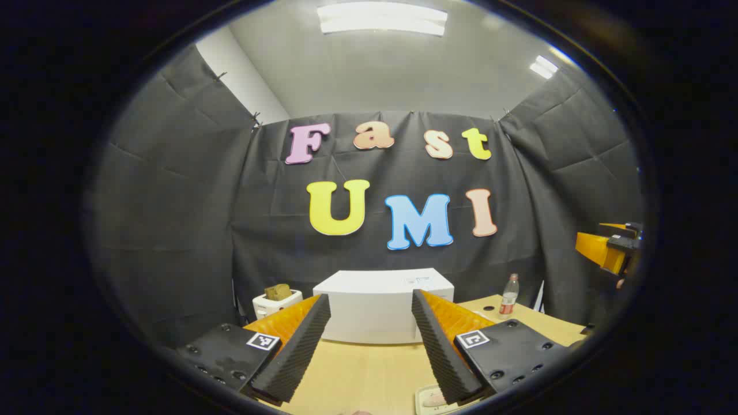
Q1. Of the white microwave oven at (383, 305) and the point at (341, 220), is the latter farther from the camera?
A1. yes

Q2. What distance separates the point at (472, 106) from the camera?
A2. about 191.6 cm

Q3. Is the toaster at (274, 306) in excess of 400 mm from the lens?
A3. yes

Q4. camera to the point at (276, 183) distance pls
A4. about 100.6 cm

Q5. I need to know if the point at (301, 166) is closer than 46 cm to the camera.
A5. no

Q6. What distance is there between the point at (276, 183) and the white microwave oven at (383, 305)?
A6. about 94.8 cm

